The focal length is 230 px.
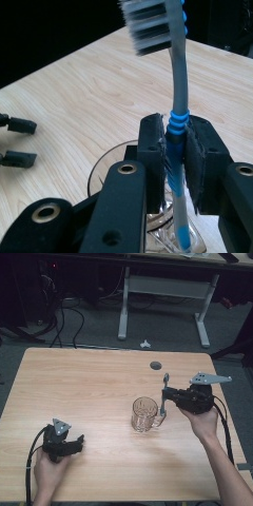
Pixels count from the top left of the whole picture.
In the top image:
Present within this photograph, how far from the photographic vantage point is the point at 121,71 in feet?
1.614

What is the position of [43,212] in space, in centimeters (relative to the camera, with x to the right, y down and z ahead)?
(-2.1, 2.2, 6.2)

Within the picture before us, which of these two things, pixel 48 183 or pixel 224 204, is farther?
pixel 48 183

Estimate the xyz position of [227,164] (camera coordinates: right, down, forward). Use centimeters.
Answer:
(3.3, 1.2, 7.2)

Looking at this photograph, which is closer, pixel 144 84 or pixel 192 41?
pixel 144 84

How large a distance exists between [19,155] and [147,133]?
0.292 m

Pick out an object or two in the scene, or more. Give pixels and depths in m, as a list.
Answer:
- toothbrush (176, 131): 0.094 m

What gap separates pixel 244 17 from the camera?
1.445 m

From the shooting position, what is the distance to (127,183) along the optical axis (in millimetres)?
66

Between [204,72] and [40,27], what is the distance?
0.647 m

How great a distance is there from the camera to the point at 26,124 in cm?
39.4

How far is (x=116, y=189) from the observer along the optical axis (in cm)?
6.3

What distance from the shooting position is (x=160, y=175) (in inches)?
3.07

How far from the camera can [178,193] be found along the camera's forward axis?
0.365 feet

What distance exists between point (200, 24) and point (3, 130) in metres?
1.483

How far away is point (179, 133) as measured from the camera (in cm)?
9.4

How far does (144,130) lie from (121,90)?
1.181 ft

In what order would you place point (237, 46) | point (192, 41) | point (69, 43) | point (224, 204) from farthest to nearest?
point (237, 46), point (69, 43), point (192, 41), point (224, 204)
